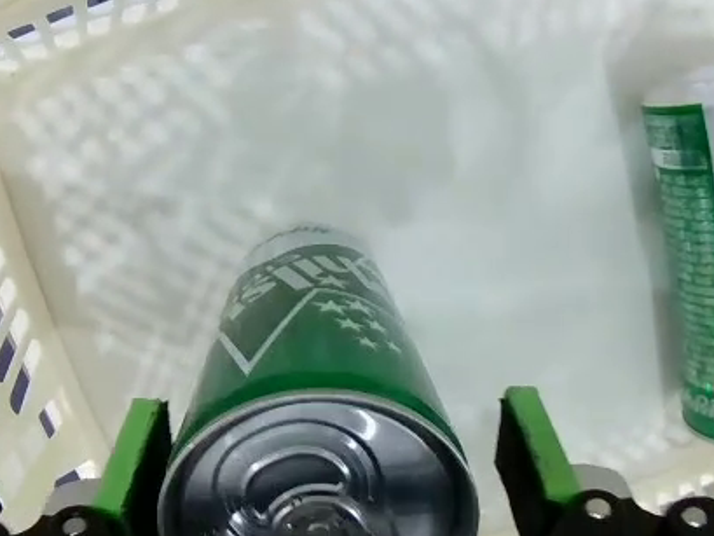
Depth reading at the upright green can at column 311, row 390?
Maybe 95 mm.
At what distance from the camera does point column 632, row 519 appear?
I'd say 97 mm.
Give me the depth of point column 402, row 526.
The camera is 100 mm from point column 402, row 526.
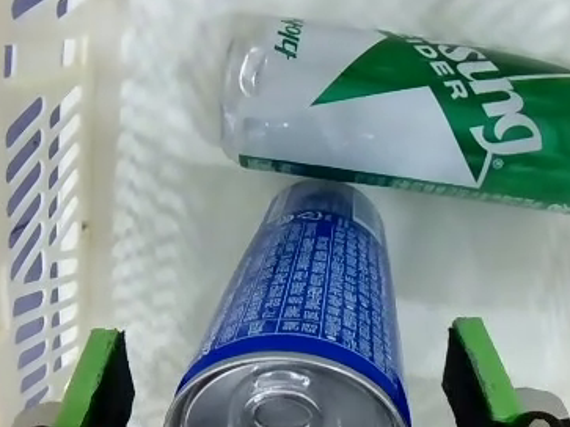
Depth reading at point column 339, row 189?
Maybe 206 mm.
At what distance from the camera does the blue can at column 299, row 361 appear?
I'd say 107 mm.
Give me the depth of the green can at column 434, row 118.
The camera is 165 mm from the green can at column 434, row 118.
